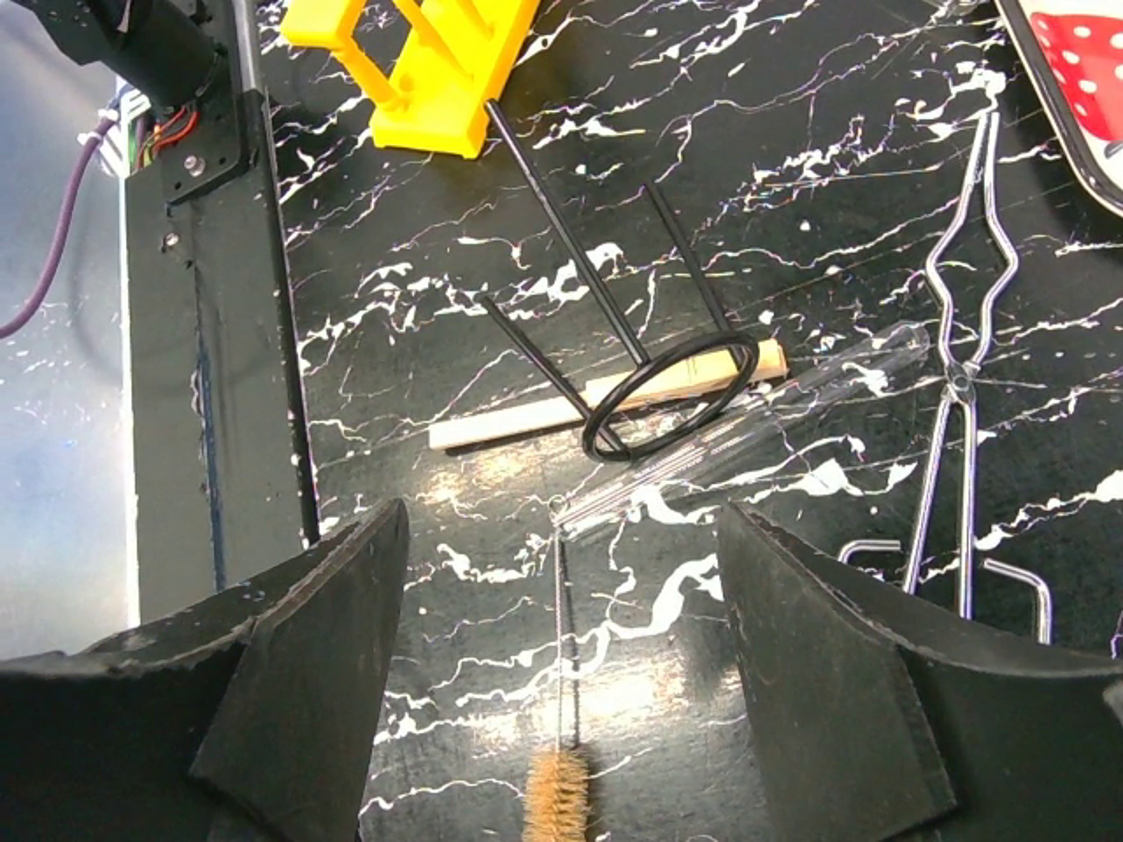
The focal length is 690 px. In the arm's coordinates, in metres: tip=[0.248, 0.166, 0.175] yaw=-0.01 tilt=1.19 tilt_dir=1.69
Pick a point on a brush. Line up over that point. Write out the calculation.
Brush: at (562, 792)
Going straight down, the gripper lands at: (683, 578)
Gap right in the image ≈ -0.052 m
Gap up in the image ≈ -0.086 m
Image right, in the arm's axes = (cos(yaw), sin(yaw)) = (cos(-0.01), sin(-0.01)) = (1.000, -0.010)
Image up, in the arm's axes = (-sin(yaw), cos(yaw)) = (0.010, 1.000)
Move = gap right × image right + gap up × image up = -0.052 × (1.000, -0.010) + (-0.086) × (0.010, 1.000) = (-0.053, -0.085) m
New position = tip + move = (0.248, 0.166) + (-0.053, -0.085) = (0.195, 0.081) m
Distance to move = √((-0.053)² + (-0.085)²) = 0.100 m
Already lined up (within 0.02 m)? 0.100 ≥ 0.02, so no
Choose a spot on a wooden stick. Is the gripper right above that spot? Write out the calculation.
Wooden stick: at (511, 423)
Going straight down, the gripper lands at: (683, 578)
Gap right in the image ≈ -0.080 m
Gap up in the image ≈ 0.076 m
Image right, in the arm's axes = (cos(yaw), sin(yaw)) = (cos(-0.01), sin(-0.01)) = (1.000, -0.010)
Image up, in the arm's axes = (-sin(yaw), cos(yaw)) = (0.010, 1.000)
Move = gap right × image right + gap up × image up = -0.080 × (1.000, -0.010) + 0.076 × (0.010, 1.000) = (-0.079, 0.077) m
New position = tip + move = (0.248, 0.166) + (-0.079, 0.077) = (0.169, 0.243) m
Distance to move = √((-0.079)² + 0.077²) = 0.110 m
Lined up (within 0.02 m)? 0.110 ≥ 0.02, so no
